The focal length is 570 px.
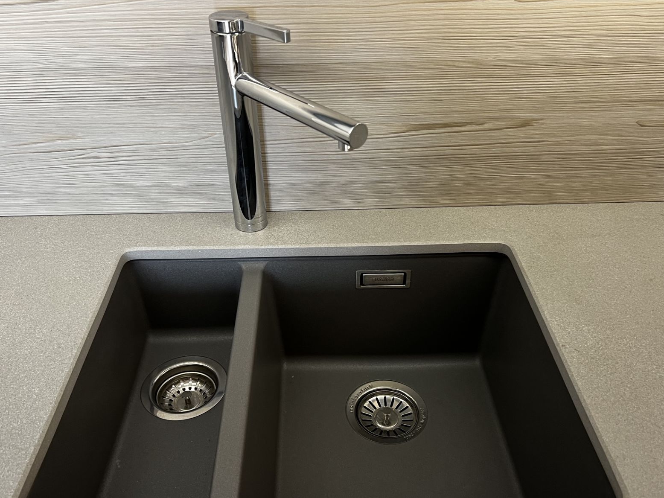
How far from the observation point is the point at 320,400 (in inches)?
36.6

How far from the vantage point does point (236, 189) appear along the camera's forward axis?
87 cm

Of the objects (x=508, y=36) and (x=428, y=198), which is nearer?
(x=508, y=36)

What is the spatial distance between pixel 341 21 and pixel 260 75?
0.14 metres

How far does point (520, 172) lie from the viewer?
95 cm

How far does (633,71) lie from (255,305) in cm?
66

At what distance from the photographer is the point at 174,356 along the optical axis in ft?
3.13

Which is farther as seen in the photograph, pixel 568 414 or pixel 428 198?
pixel 428 198

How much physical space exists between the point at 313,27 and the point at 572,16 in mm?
362

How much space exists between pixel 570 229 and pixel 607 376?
32 cm

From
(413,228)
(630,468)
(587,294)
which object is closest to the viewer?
(630,468)

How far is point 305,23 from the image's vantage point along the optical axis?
80 cm

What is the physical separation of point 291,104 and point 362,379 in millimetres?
500

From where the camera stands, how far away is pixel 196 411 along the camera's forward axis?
86 centimetres

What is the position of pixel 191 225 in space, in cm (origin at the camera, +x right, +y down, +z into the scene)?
(-23, -4, 94)

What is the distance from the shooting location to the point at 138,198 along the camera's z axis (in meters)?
0.96

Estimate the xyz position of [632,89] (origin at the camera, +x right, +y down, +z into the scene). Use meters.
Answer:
(0.46, -0.24, 0.87)

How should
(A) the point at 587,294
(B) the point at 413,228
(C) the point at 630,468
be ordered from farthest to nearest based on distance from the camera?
(B) the point at 413,228
(A) the point at 587,294
(C) the point at 630,468

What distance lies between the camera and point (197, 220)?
3.11ft

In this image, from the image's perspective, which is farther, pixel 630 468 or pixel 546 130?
pixel 546 130

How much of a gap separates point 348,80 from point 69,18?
1.28 feet

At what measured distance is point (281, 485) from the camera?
0.80 metres

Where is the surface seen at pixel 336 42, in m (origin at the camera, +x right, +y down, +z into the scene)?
(0.01, -0.29, 0.82)
